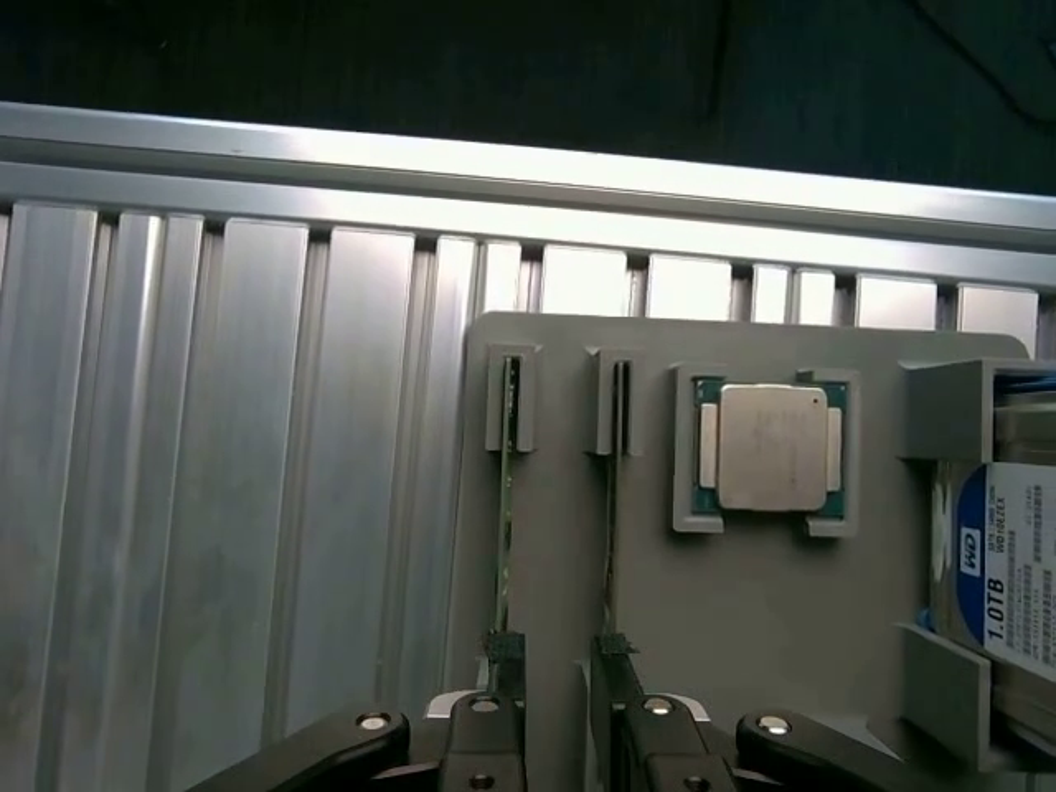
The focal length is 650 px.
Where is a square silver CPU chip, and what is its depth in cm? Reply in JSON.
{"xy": [768, 446], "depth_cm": 22.1}
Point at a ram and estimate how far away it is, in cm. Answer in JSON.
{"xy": [505, 545], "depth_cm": 21.7}
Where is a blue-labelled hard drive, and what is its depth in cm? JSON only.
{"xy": [1010, 570], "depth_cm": 19.2}
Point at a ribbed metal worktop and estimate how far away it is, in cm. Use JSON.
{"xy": [246, 495], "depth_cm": 23.7}
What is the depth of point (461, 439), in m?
0.239
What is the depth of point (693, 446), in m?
0.224
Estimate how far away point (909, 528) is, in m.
0.235
